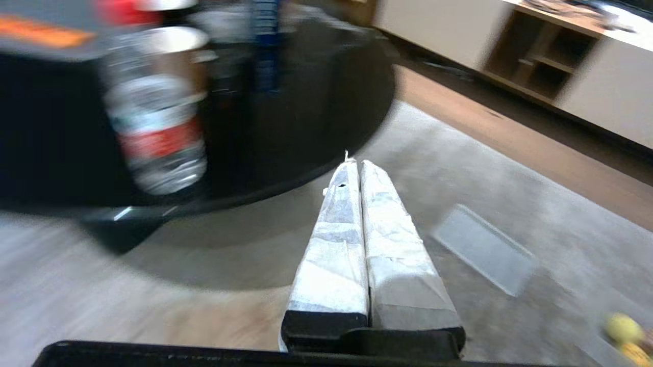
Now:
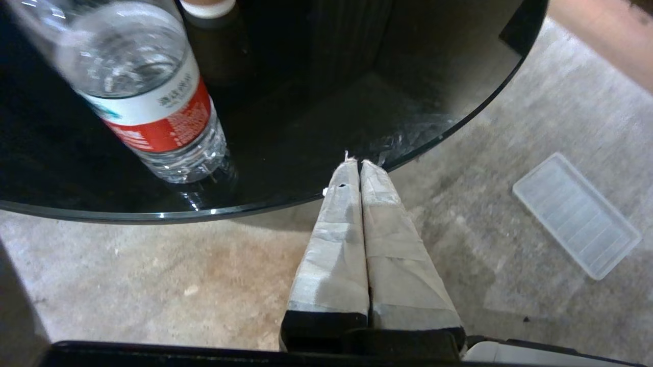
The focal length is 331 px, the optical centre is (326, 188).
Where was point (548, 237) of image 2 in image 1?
[469, 268]
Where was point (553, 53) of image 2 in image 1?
[442, 138]
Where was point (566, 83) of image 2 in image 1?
[455, 157]
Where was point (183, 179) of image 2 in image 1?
[172, 187]
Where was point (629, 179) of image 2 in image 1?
[518, 218]
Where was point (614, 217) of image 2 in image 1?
[515, 247]
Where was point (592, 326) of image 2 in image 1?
[522, 336]
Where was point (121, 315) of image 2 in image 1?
out of view
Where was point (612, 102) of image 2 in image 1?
[492, 167]
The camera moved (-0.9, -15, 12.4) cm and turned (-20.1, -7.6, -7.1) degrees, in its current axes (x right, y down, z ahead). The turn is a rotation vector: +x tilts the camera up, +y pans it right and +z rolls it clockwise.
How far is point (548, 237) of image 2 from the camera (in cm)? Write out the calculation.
Match in image 1: (469, 268)
Lens distortion: small
With the camera's turn undone = (469, 268) rotated by (20.1, 7.6, 7.1) degrees = (515, 172)
Disparity in y = 172 - 237 = -65 px
Pixels from centre = 172 - 188 = -16 px
Depth = (focal length * move down - pixels from centre * move ahead) / disparity = (331 * (-15) - (-16) * 12.4) / (-65) = (-4965 - (-198.4)) / (-65) = -4766.6 / (-65) = 73.3 cm
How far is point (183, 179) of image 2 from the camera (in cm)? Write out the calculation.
Match in image 1: (172, 187)
Lens distortion: small
With the camera's turn undone = (172, 187) rotated by (20.1, 7.6, 7.1) degrees = (222, 52)
Disparity in y = 52 - 179 = -127 px
Pixels from centre = 52 - 188 = -136 px
Depth = (focal length * move down - pixels from centre * move ahead) / disparity = (331 * (-15) - (-136) * 12.4) / (-127) = (-4965 - (-1686.4)) / (-127) = -3278.6 / (-127) = 25.8 cm
